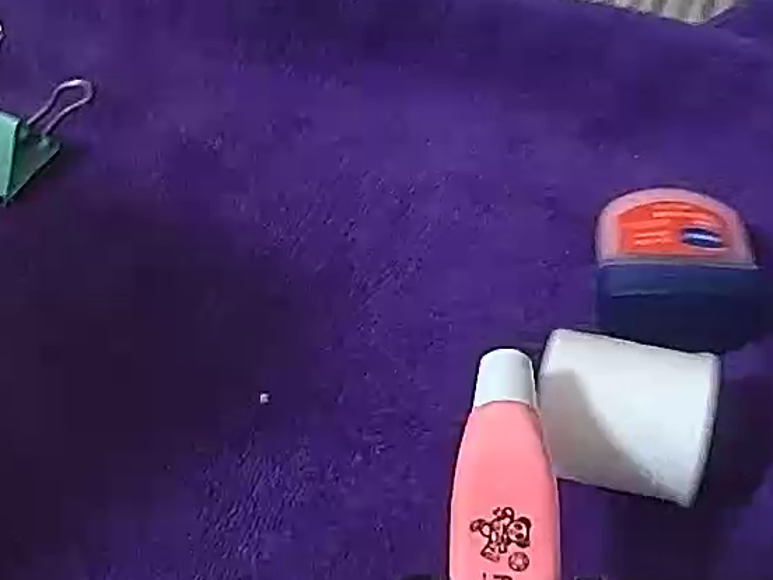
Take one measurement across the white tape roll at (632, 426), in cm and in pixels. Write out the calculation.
Real size ≈ 2.8 cm
Edges: (609, 490), (636, 344)
Size in the image = √((636 - 609)² + (490 - 344)²) = 148 px
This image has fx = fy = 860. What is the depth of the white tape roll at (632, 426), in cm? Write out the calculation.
Depth = focal length × real size / size in the image = 860 × 2.8 / 148 = 16.3 cm
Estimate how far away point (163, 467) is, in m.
0.174
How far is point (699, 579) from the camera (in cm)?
15.9
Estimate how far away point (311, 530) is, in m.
0.166
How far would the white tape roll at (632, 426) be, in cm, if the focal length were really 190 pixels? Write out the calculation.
Depth = focal length × real size / size in the image = 190 × 2.8 / 148 = 3.6 cm
